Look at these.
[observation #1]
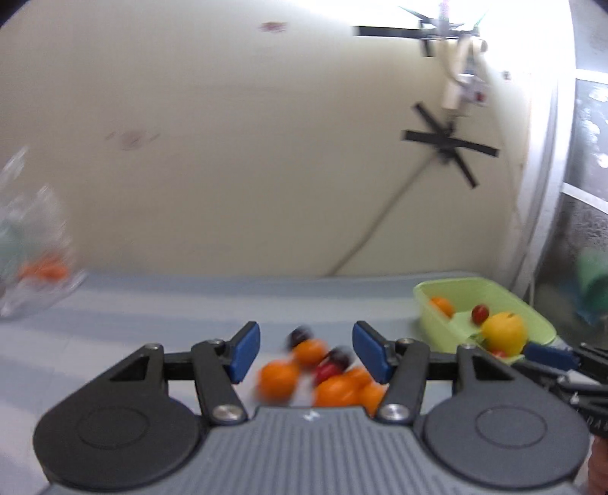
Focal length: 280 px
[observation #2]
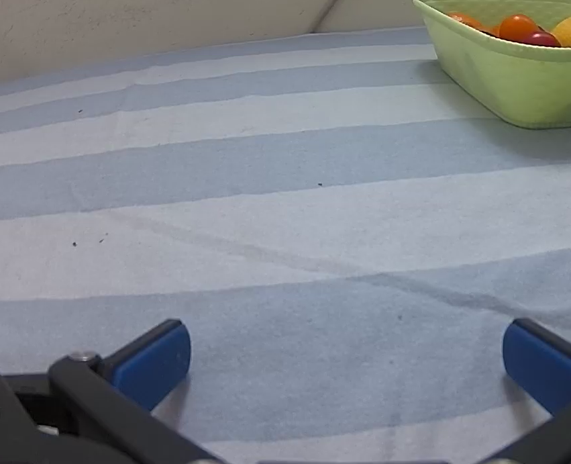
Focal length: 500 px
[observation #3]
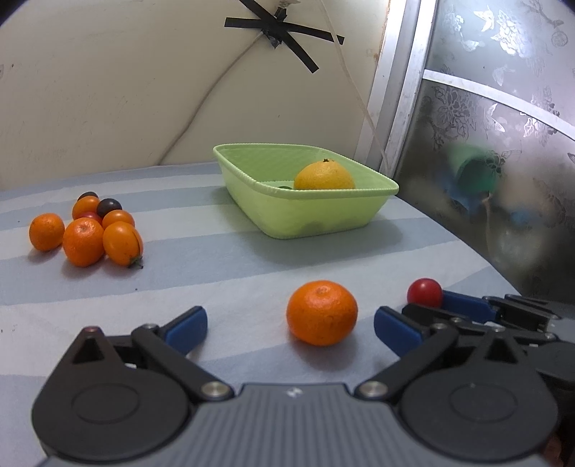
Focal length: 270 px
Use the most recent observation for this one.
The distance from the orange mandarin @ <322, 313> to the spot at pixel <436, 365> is 74 mm.
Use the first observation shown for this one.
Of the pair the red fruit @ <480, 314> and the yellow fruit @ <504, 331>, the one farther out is the red fruit.
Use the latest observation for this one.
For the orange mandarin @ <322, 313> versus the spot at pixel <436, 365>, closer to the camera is the spot at pixel <436, 365>.
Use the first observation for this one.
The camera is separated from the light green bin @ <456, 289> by 386 mm.
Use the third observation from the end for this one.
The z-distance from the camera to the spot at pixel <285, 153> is 385 mm.
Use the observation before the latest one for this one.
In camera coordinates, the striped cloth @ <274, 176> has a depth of 243 mm.
